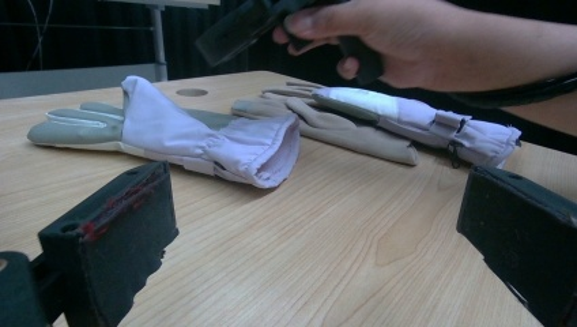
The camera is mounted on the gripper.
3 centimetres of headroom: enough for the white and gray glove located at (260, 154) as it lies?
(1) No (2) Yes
(1)
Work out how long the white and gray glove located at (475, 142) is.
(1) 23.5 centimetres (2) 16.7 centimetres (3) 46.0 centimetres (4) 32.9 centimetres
(1)
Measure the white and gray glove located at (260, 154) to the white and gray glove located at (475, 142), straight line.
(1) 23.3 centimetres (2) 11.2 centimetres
(1)
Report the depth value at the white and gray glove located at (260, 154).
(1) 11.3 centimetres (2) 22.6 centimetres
(2)
